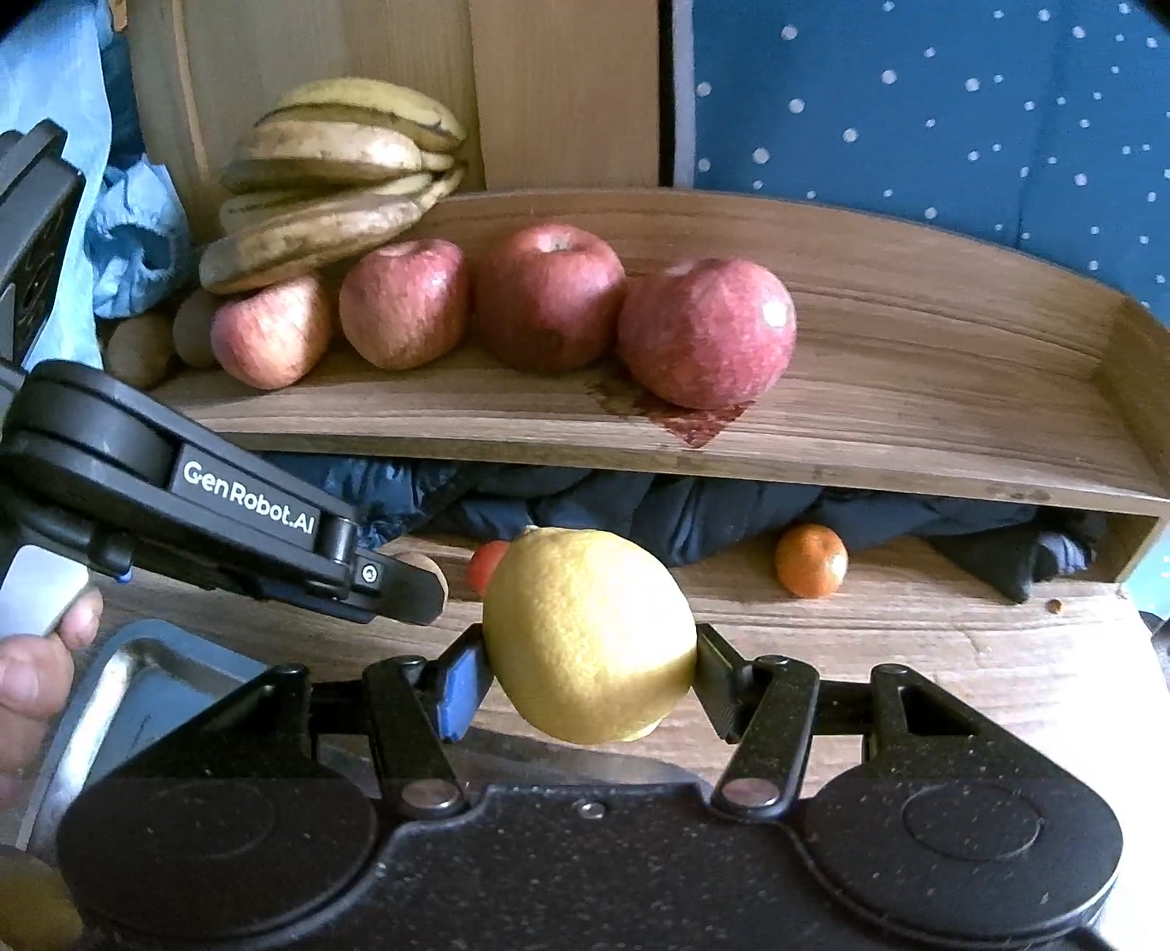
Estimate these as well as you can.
Operator: Can I get the width of the large yellow citrus seen at <586, 622>?
a) 95 mm b) 50 mm
Robot: b
Operator: Distance of the red cherry tomato seen at <477, 562> from the lens?
a) 227 mm b) 323 mm
Robot: a
Operator: Find which of the small orange fruit seen at <810, 553> and the large yellow citrus seen at <586, 622> lies farther from the camera.
a) the small orange fruit b) the large yellow citrus
Robot: a
